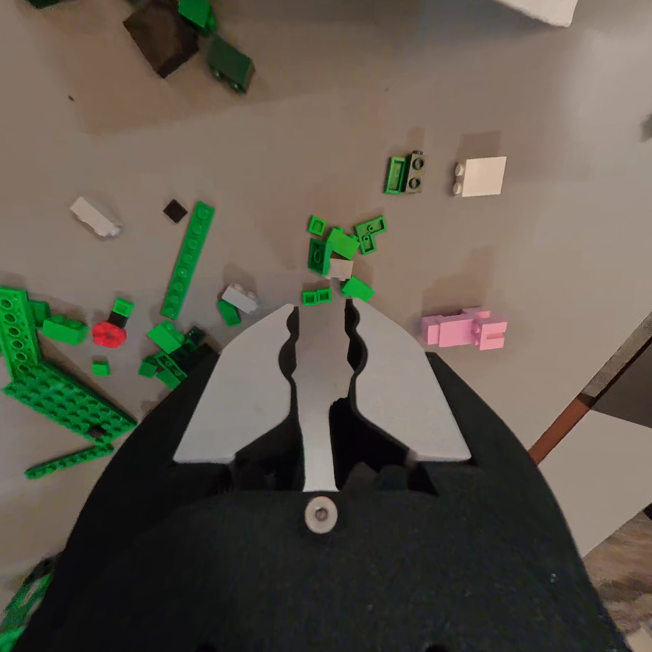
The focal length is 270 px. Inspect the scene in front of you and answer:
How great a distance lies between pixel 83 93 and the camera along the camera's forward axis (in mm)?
113

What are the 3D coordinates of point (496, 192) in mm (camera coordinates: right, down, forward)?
(84, -66, 135)

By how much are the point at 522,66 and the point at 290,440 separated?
0.597 feet

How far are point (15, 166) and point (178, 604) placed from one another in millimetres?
181

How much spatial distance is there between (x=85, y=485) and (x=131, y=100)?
0.253m

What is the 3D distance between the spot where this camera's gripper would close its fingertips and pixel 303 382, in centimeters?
6.3

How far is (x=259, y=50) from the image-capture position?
112mm

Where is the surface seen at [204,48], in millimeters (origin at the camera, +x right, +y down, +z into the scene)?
(-49, -112, 111)

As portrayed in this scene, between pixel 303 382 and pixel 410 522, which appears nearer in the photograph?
pixel 410 522

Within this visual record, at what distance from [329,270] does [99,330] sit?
13.1cm

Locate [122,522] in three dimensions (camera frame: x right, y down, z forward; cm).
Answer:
(-3.9, 3.7, 5.2)

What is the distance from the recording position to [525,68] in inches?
4.80

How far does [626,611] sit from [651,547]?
3.219 feet

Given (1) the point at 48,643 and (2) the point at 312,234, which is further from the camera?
(2) the point at 312,234

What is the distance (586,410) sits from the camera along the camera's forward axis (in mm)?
217

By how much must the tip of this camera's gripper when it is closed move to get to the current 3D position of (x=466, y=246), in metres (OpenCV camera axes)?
(0.080, -0.035, 0.009)

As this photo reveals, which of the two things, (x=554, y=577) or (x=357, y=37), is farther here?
(x=357, y=37)

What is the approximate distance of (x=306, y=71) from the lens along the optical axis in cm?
11.6

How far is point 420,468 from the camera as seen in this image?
0.204 ft

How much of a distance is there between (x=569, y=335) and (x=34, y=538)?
1.437ft

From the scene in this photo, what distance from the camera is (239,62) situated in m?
0.108

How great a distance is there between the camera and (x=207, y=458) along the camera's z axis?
63 mm

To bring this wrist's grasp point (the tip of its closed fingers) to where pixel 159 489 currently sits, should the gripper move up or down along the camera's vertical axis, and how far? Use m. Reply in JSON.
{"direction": "down", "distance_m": 0.044}

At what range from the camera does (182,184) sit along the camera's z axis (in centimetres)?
13.0

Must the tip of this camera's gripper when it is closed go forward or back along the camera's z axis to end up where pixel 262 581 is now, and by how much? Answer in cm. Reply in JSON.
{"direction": "back", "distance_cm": 10.2}

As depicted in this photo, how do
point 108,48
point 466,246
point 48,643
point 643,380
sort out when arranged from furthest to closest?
1. point 643,380
2. point 466,246
3. point 108,48
4. point 48,643

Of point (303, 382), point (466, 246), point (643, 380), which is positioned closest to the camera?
point (466, 246)
